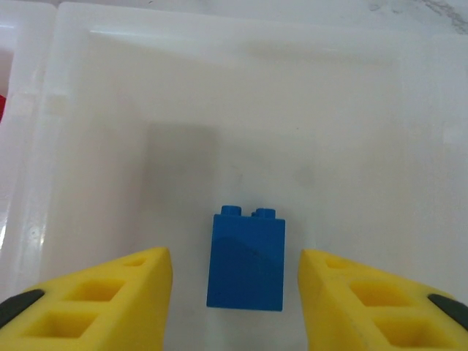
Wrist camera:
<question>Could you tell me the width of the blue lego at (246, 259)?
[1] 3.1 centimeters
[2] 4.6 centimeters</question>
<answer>[1] 3.1 centimeters</answer>
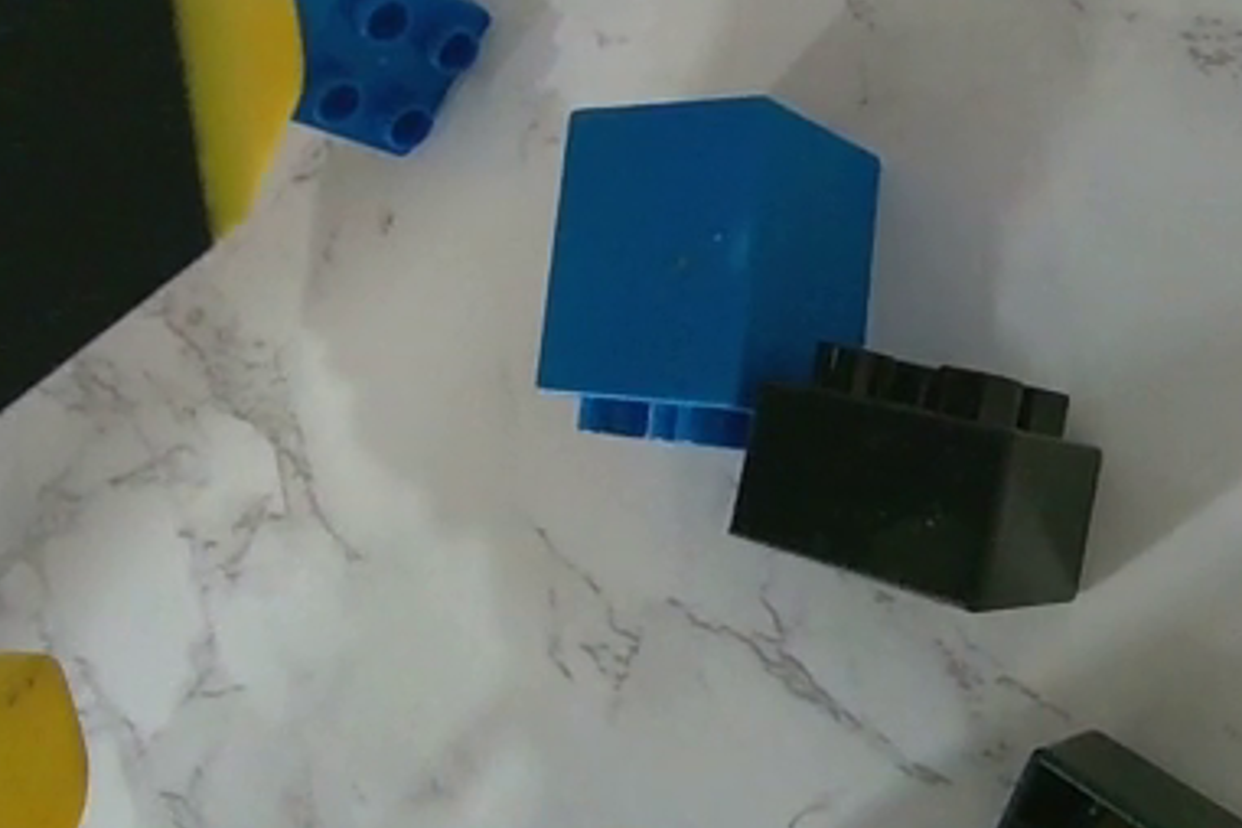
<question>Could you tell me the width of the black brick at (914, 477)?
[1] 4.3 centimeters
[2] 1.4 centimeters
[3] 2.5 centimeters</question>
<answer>[3] 2.5 centimeters</answer>
